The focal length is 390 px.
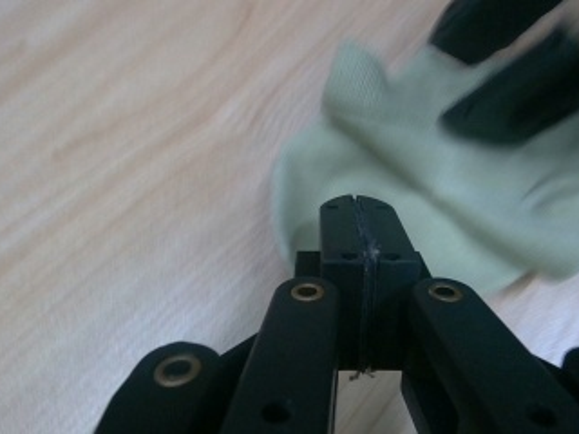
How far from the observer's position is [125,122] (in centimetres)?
14.7

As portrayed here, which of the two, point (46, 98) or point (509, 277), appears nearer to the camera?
point (509, 277)

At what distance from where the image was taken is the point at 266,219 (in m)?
0.12

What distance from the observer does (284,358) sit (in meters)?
0.06

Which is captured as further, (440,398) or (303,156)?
(303,156)

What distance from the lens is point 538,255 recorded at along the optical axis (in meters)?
0.09

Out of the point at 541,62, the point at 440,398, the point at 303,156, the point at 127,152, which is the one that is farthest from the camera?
the point at 127,152

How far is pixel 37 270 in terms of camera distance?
5.00 inches

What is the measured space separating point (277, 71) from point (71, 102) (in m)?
0.08

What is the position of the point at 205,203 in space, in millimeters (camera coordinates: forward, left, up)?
(129, 27, 4)

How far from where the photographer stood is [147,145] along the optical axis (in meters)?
0.14

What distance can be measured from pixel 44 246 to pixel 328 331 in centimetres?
11.0

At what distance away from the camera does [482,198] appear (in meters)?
0.10

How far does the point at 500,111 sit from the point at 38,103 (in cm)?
16.2

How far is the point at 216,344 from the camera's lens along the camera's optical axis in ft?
0.36

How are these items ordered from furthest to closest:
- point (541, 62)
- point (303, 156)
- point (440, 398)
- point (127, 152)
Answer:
point (127, 152), point (303, 156), point (541, 62), point (440, 398)

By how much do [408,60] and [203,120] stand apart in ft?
0.26

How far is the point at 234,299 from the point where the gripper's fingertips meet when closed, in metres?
0.04

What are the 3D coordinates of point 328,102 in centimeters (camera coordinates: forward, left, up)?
(11.7, -1.2, 3.4)

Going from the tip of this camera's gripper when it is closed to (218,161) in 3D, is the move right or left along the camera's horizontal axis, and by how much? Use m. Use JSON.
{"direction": "left", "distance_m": 0.042}

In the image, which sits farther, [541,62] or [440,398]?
[541,62]

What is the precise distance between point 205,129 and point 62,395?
0.09 metres

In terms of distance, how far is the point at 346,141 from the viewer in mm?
110

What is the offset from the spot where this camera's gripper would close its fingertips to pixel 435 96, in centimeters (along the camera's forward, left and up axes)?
(0.6, -2.7, 4.4)

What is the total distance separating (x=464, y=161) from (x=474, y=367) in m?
0.07

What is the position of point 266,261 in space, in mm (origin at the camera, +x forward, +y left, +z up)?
(118, 6, -13)

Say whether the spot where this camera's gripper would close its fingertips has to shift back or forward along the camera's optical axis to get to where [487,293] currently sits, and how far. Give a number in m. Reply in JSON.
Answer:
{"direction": "back", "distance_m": 0.019}
